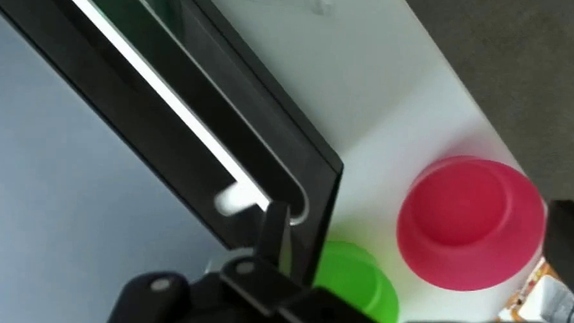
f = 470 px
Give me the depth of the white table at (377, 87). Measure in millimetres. ~388 millimetres
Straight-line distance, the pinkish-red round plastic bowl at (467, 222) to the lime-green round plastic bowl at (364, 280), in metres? ~0.114 metres
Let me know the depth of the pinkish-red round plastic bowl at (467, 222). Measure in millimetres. ~417 millimetres
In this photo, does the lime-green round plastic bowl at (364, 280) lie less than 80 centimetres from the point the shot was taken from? yep
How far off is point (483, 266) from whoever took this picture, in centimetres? ~40.9 centimetres
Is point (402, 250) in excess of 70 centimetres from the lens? nope
